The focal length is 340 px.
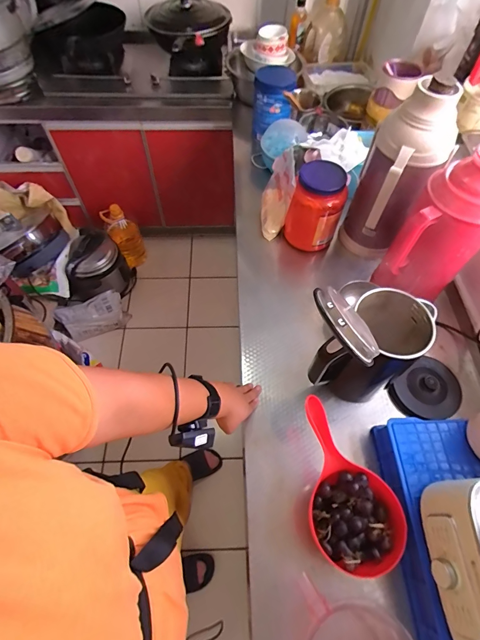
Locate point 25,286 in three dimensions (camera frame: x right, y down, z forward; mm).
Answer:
(-860, -136, 1373)

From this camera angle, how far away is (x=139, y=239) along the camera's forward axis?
5.766 ft

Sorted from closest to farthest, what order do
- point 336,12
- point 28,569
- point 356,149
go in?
point 28,569 < point 356,149 < point 336,12

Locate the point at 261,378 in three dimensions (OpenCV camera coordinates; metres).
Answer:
(0.046, 0.126, 0.740)

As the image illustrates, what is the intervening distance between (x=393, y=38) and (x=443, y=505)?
4.686 ft

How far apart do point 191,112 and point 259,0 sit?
48.2cm

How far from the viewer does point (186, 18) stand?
50.56 inches

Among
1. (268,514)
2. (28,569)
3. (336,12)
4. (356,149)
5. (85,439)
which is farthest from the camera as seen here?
(336,12)

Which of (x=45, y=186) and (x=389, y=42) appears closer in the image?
(x=389, y=42)

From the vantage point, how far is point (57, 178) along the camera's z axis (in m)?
1.497

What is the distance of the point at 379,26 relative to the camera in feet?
3.774

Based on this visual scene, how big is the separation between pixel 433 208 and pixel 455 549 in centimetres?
52.1

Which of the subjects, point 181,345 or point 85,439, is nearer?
point 85,439

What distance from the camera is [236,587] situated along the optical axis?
106.8 centimetres

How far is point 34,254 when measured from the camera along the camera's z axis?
4.562 ft

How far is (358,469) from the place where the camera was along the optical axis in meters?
0.572

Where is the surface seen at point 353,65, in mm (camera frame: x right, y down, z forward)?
(423, -945, 1271)

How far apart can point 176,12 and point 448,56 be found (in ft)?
3.171

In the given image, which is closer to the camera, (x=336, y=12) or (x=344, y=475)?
(x=344, y=475)

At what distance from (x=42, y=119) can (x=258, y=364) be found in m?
1.275

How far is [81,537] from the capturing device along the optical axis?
0.251 m

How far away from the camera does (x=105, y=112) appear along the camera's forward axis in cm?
128.7

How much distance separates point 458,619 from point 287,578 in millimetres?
238
